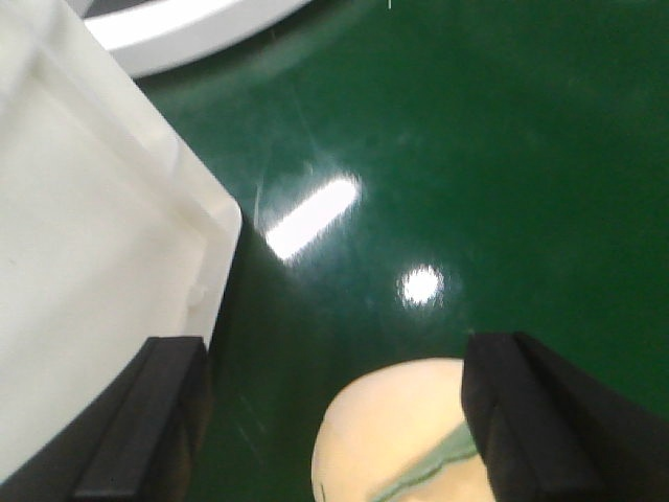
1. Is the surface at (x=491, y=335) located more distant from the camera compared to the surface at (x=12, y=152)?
Nope.
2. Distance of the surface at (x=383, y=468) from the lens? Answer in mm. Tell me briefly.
The depth is 182mm.
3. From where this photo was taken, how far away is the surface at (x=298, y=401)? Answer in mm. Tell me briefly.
I'd say 276mm.
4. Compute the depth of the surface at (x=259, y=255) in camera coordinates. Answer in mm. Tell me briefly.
It's 321mm away.
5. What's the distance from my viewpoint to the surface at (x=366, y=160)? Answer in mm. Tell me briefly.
Looks like 333mm.
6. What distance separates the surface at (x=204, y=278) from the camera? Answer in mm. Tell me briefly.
288mm from the camera.
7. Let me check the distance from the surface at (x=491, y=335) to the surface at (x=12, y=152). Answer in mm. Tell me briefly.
About 164mm.
